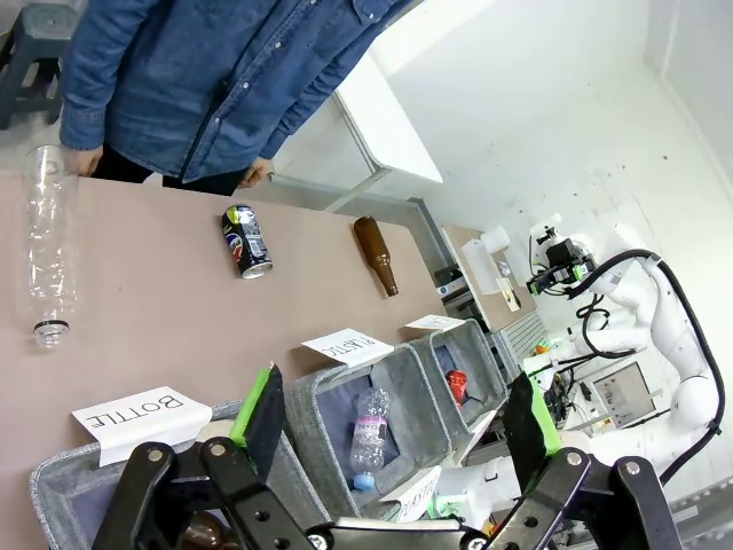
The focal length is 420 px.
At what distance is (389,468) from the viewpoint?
0.673 m

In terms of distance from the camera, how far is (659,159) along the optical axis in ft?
9.220

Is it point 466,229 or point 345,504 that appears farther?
point 466,229

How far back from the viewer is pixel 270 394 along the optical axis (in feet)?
0.411

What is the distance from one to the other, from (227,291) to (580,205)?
3.406 metres

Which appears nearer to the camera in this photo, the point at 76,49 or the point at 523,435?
the point at 523,435

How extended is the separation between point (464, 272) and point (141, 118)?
1637 mm

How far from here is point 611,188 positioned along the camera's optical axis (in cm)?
307.2

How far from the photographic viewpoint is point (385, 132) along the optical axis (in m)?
1.535

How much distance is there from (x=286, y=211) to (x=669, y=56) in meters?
3.521

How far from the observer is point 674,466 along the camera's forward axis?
2.053 feet

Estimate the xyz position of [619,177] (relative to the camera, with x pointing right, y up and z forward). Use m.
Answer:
(2.153, 0.889, 3.031)

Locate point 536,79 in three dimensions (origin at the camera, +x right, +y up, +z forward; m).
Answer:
(1.296, 1.538, 2.744)

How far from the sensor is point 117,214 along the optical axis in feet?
1.639

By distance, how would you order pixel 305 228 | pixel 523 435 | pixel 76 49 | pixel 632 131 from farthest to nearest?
pixel 632 131, pixel 305 228, pixel 76 49, pixel 523 435

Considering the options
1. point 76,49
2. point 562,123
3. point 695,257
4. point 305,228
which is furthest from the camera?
point 562,123

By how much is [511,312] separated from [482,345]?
4.135 feet

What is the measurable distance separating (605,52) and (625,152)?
2.914 feet

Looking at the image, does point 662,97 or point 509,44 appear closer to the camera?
point 509,44

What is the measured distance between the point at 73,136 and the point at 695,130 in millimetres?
3992

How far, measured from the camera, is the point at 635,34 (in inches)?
95.66

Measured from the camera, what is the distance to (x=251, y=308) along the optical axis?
62.6cm

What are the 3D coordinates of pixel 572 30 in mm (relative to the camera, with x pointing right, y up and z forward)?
(1410, 1723, 2251)
